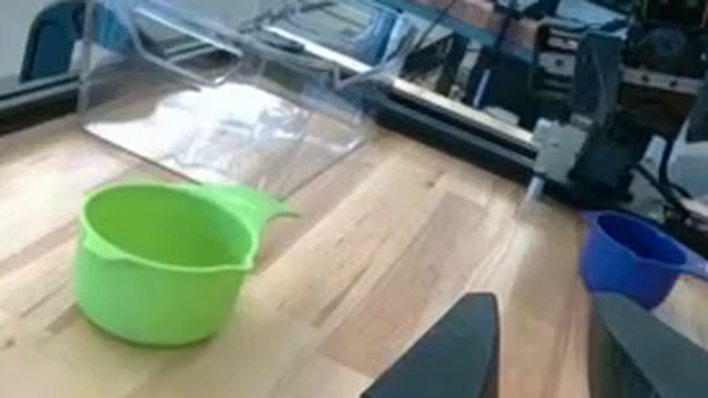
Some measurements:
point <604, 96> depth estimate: 51.7 cm
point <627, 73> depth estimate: 55.2 cm
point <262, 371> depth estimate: 40.0 cm
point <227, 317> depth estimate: 41.3 cm
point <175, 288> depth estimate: 37.4 cm
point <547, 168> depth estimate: 74.3 cm
